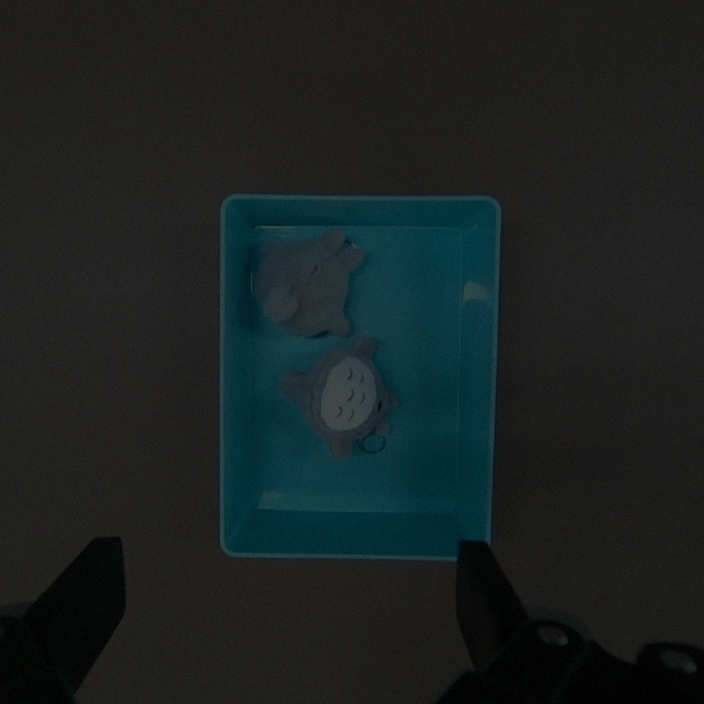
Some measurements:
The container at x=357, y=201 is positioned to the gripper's right.
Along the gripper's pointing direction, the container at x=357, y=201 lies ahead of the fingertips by 349 mm.
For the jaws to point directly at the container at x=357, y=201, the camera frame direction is up.
